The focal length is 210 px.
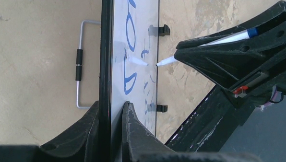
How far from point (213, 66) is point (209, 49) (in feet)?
0.08

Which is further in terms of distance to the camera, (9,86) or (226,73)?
(9,86)

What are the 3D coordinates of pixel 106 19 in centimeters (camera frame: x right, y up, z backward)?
(-1.9, 3.2, -10.5)

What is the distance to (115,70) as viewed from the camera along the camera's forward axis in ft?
0.37

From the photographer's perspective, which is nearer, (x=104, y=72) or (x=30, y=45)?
(x=104, y=72)

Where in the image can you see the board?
(135, 27)

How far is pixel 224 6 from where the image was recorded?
1.645 ft

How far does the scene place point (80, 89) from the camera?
0.35 metres

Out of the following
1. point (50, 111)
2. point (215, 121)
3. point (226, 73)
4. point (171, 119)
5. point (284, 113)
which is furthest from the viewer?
point (284, 113)

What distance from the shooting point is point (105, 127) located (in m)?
0.11

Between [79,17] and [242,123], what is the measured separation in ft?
1.48

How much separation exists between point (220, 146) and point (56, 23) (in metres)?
0.43

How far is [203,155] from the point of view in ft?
0.12

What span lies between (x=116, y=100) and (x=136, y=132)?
32mm

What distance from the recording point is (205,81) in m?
0.48

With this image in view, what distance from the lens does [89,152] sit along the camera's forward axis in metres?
0.08

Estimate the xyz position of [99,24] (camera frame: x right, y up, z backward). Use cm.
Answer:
(-7.9, 10.2, -36.0)

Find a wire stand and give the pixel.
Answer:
(80, 66)

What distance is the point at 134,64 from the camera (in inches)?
6.88
